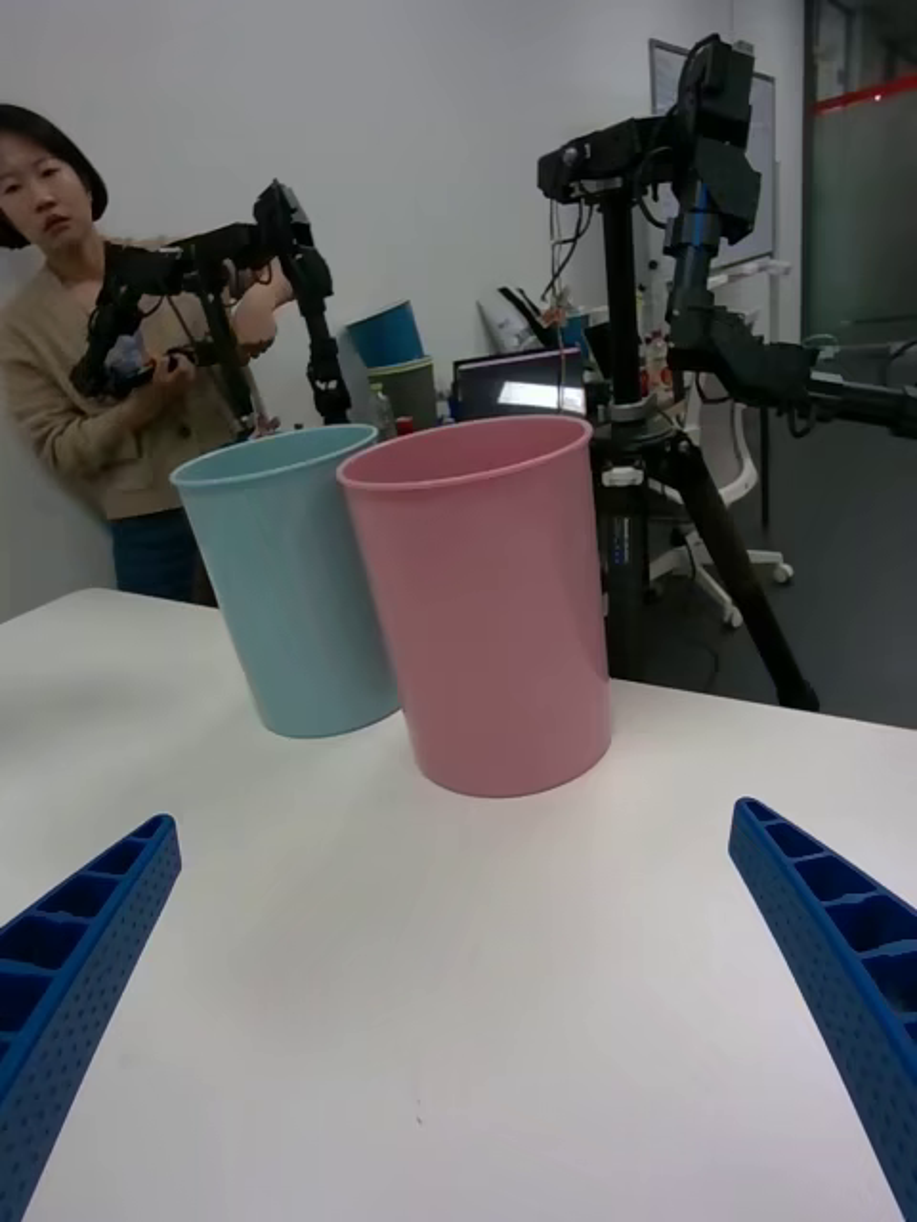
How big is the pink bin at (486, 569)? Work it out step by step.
True span ≈ 26.3 cm
Opposite edges: (462, 424), (489, 794)
Apparent span = √((489 − 462)² + (794 − 424)²) = 371 px
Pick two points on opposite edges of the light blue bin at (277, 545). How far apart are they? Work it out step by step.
True span ≈ 25.0 cm
Opposite edges: (272, 439), (296, 736)
Apparent span = √((296 − 272)² + (736 − 439)²) = 298 px
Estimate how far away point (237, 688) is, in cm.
71.1
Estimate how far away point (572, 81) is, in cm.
287.3
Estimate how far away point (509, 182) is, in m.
2.65
